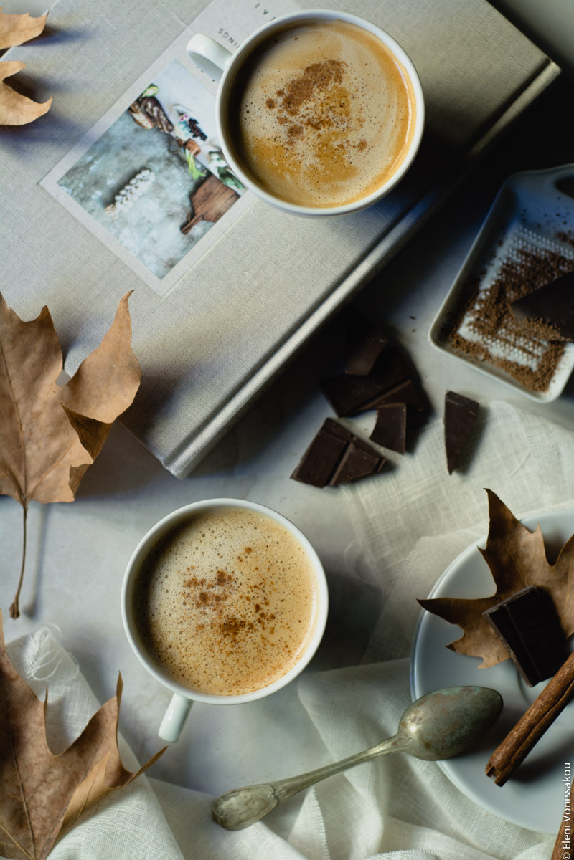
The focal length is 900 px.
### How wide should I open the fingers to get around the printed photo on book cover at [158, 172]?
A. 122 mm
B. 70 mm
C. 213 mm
B

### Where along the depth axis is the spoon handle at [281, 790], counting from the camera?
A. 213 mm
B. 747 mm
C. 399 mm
C

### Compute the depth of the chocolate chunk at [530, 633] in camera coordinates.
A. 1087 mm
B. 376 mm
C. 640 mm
B

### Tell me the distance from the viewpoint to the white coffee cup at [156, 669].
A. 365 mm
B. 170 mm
A

